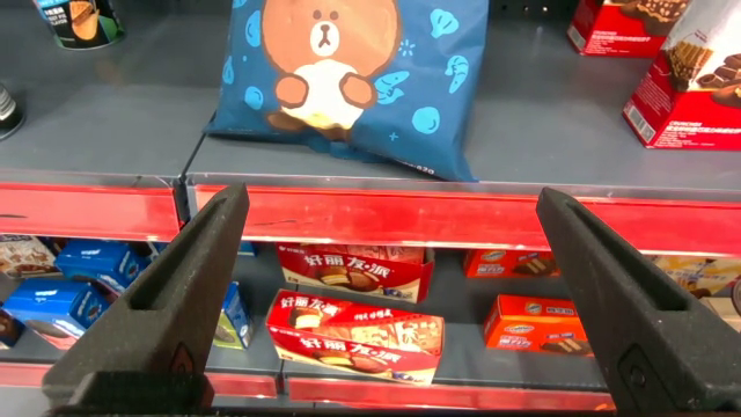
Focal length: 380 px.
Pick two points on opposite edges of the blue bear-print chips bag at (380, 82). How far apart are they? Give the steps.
Real span ≈ 15.3 cm
Edge pixels: (224, 69), (474, 90)
Span in pixels = √((474 − 224)² + (90 − 69)²) = 251 px
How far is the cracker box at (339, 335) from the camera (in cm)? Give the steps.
Real span ≈ 22.5 cm
Edge pixels: (266, 322), (440, 353)
Span in pixels = √((440 − 266)² + (353 − 322)²) = 177 px
Distance from the camera = focal length × real span ÷ span in pixels = 380 × 22.5 ÷ 177 = 48.3 cm
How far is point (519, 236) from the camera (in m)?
0.257
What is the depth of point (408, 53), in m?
0.208
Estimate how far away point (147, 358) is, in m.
0.064
